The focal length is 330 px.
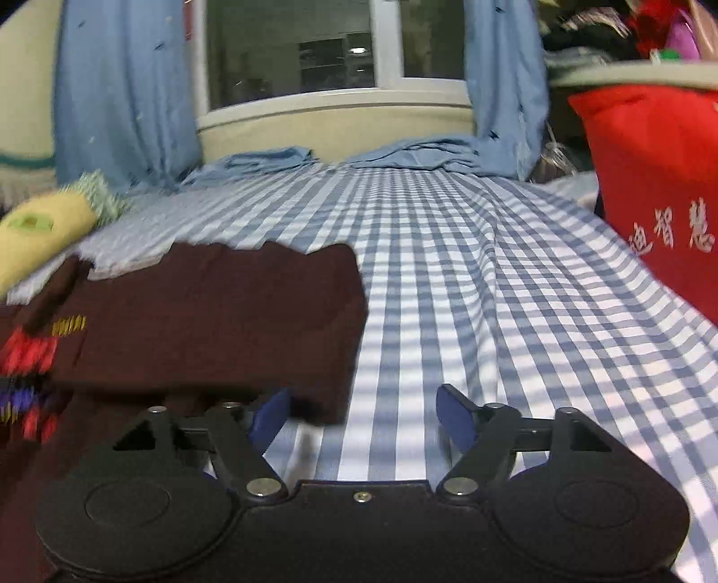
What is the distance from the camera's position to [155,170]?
1.09 metres

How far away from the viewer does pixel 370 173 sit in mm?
935

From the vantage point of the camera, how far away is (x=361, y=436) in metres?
0.18

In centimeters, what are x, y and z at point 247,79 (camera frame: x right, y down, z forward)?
(-50.9, -100.3, 114.7)

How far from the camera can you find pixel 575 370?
213mm

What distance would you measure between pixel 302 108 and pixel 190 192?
540mm

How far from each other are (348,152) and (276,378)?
4.024 ft

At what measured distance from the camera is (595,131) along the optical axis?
0.36 m

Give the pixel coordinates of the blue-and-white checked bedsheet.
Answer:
(471, 278)

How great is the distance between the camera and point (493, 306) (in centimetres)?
25.3

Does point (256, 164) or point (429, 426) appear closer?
point (429, 426)

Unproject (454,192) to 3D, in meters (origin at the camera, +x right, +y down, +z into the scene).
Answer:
(0.198, -0.257, 0.691)

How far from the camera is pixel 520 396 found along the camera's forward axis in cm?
20.0

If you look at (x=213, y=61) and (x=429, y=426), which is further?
(x=213, y=61)

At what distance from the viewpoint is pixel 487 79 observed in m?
0.84

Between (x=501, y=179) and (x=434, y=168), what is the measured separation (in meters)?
0.24

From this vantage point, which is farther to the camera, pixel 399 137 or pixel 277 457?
pixel 399 137

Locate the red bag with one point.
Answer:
(660, 189)

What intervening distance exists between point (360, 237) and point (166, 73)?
46.11 inches
